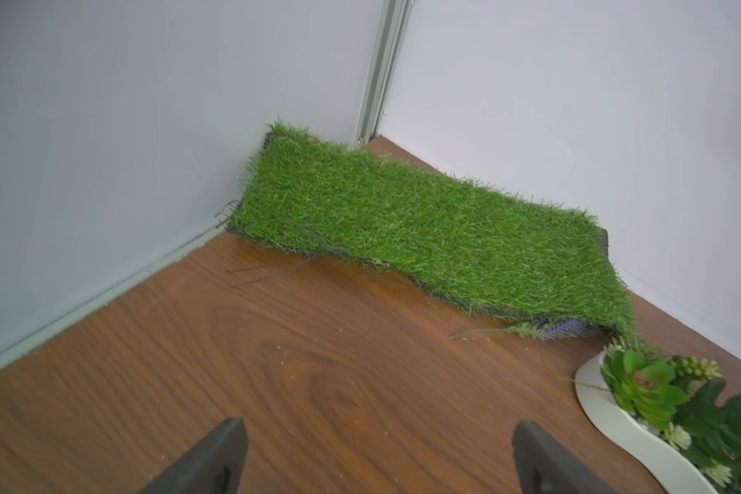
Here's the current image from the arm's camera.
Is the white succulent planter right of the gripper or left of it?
right

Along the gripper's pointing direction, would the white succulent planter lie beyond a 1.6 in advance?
yes

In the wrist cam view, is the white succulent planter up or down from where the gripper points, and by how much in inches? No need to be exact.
down 6

